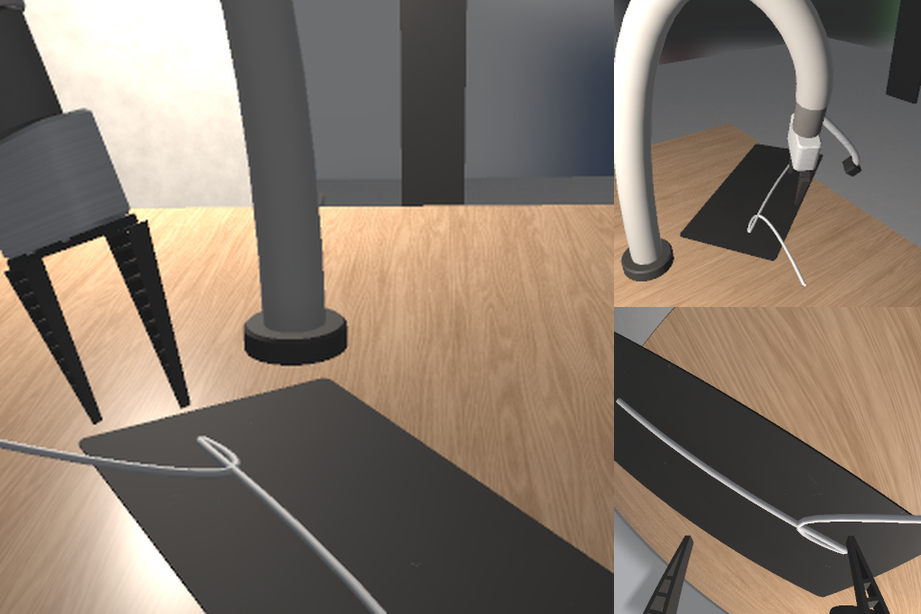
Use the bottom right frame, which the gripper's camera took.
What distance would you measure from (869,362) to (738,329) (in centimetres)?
8.0

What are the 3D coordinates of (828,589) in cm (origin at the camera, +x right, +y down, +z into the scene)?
(7.6, 16.8, 26.9)

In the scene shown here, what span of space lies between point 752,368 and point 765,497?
4.37 inches

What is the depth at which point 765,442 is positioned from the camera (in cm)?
17.1

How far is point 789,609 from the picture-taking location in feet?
1.256

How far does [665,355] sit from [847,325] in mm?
137

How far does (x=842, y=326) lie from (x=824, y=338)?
0.012 meters

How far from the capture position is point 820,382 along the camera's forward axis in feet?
0.426

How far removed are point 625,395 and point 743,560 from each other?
25.9 centimetres

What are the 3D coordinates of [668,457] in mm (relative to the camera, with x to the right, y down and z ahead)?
(-105, -4, 237)

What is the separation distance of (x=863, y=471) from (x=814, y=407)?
0.055 metres

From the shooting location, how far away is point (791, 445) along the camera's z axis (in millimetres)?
162

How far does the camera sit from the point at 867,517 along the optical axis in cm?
16.5

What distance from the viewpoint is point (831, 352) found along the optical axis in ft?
0.383

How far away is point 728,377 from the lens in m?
0.154

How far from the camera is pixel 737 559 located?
0.321 m

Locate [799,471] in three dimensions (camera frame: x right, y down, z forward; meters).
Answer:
(0.023, 0.008, 0.173)

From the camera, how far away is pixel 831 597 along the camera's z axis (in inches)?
11.21
